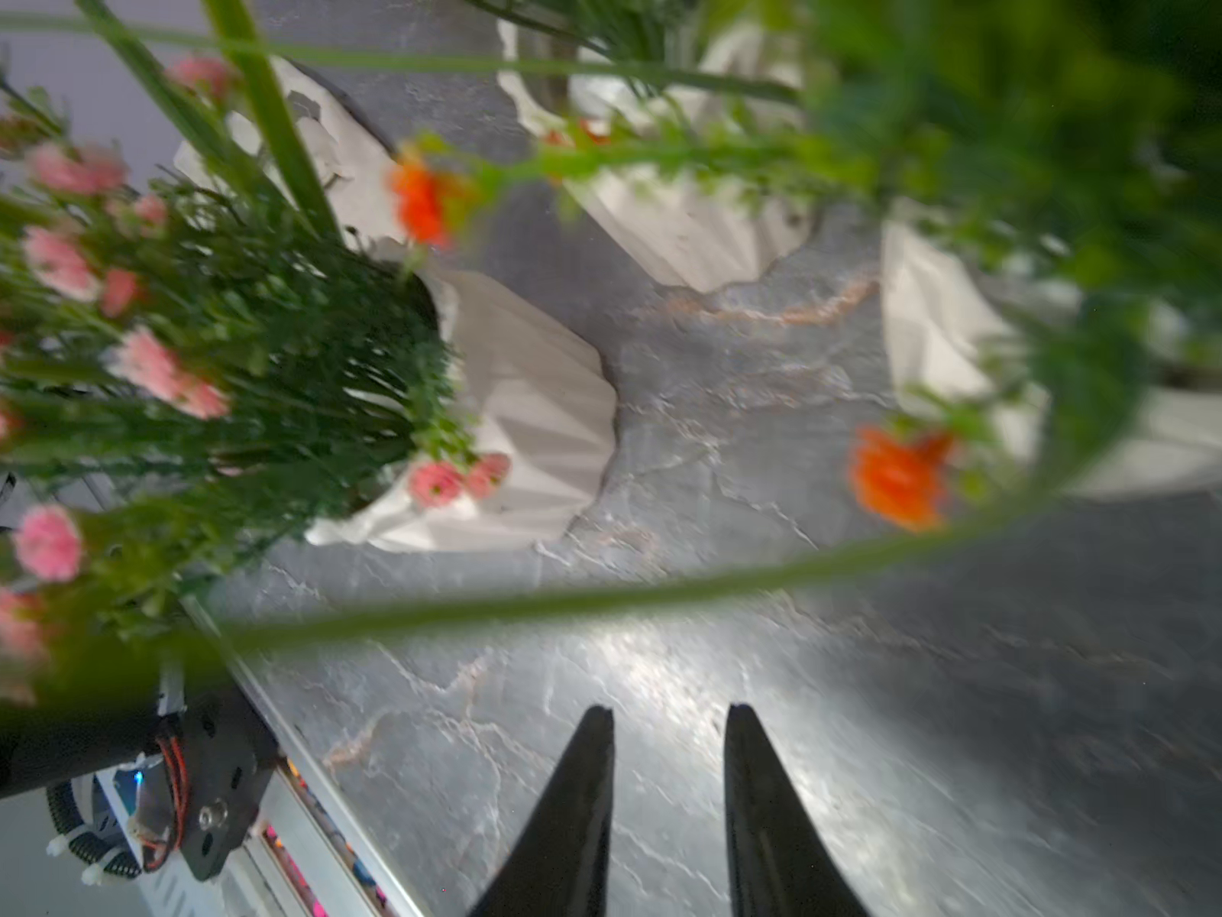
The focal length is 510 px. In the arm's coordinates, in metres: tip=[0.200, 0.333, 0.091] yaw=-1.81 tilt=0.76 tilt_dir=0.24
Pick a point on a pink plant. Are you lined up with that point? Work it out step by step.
Pink plant: at (56, 545)
Where the gripper would land if lowered vertically: (765, 662)
Offset right in the image ≈ -0.061 m
Offset up in the image ≈ 0.032 m
Image right, in the arm's axes = (cos(yaw), sin(yaw)) = (cos(-1.81), sin(-1.81)) = (-0.237, -0.972)
Image up, in the arm's axes = (-sin(yaw), cos(yaw)) = (0.972, -0.237)
Move = offset right × image right + offset up × image up = -0.061 × (-0.237, -0.972) + 0.032 × (0.972, -0.237) = (0.046, 0.052) m
Target = tip + move = (0.200, 0.333) + (0.046, 0.052) = (0.246, 0.385) m
Length of the move = √(0.046² + 0.052²) = 0.069 m
Lined up (within 0.02 m)? 0.069 ≥ 0.02, so no
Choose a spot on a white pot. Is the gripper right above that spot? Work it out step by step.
White pot: at (703, 243)
Where the gripper would land if lowered vertically: (765, 662)
Offset right in the image ≈ -0.007 m
Offset up in the image ≈ 0.121 m
Image right, in the arm's axes = (cos(yaw), sin(yaw)) = (cos(-1.81), sin(-1.81)) = (-0.237, -0.972)
Image up, in the arm's axes = (-sin(yaw), cos(yaw)) = (0.972, -0.237)
Move = offset right × image right + offset up × image up = -0.007 × (-0.237, -0.972) + 0.121 × (0.972, -0.237) = (0.119, -0.022) m
Target = tip + move = (0.200, 0.333) + (0.119, -0.022) = (0.319, 0.311) m
Length of the move = √(0.119² + (-0.022)²) = 0.121 m
Lined up (within 0.02 m)? 0.121 ≥ 0.02, so no
